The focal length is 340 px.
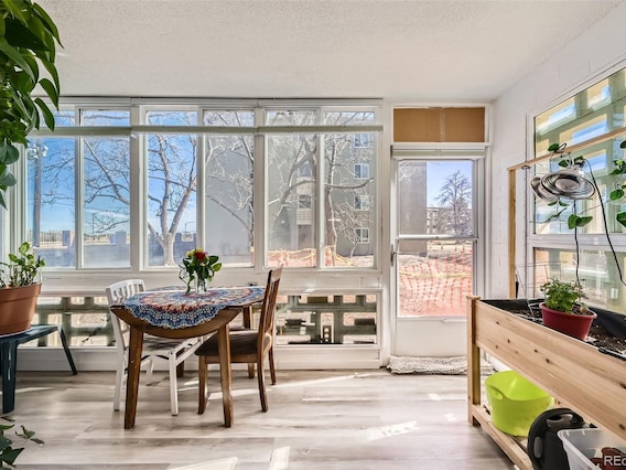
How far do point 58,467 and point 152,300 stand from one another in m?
0.94

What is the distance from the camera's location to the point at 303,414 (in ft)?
7.44

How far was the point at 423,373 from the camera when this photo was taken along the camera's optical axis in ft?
9.33

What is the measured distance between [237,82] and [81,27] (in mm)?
1035

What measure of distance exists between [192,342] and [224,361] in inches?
22.3

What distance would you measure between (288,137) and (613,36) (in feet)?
7.45

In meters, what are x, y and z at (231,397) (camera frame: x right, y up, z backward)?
(-0.54, -1.09, -2.31)

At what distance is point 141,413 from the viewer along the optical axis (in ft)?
7.66

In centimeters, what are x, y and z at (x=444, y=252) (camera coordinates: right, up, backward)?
(122, -16, -313)

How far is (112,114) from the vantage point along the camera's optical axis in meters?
3.14

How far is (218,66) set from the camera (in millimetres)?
2514

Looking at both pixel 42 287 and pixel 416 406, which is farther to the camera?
pixel 42 287

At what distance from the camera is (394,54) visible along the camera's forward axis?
7.48ft

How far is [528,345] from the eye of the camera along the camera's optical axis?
1.57 metres

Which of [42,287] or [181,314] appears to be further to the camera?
[42,287]

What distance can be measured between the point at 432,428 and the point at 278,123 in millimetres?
2648

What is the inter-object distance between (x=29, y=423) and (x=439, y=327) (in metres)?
3.12

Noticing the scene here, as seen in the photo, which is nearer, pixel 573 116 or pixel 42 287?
pixel 573 116

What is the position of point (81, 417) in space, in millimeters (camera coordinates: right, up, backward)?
(-1515, -1194, -2297)

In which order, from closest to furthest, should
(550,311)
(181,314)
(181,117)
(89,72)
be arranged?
(550,311), (181,314), (89,72), (181,117)

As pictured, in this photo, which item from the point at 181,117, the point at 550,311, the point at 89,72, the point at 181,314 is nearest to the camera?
the point at 550,311

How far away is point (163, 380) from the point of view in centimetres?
284

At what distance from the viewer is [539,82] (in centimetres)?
243
